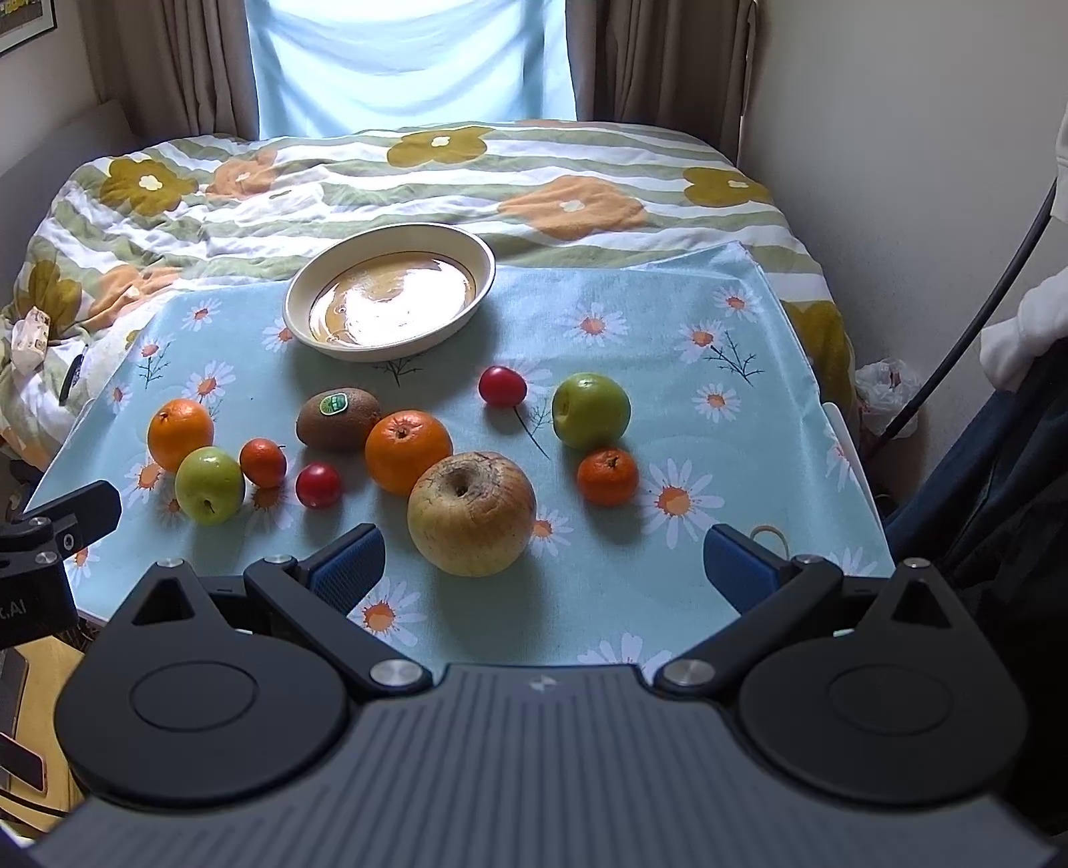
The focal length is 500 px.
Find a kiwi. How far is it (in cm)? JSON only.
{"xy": [335, 420], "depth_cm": 32.8}
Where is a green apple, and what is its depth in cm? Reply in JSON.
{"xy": [209, 483], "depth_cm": 28.1}
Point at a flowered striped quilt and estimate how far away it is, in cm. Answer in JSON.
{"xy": [209, 212], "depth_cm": 101.2}
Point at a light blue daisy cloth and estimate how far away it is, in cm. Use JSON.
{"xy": [728, 438], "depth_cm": 36.0}
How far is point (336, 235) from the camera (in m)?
0.91
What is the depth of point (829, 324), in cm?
68.2
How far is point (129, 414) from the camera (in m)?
0.37
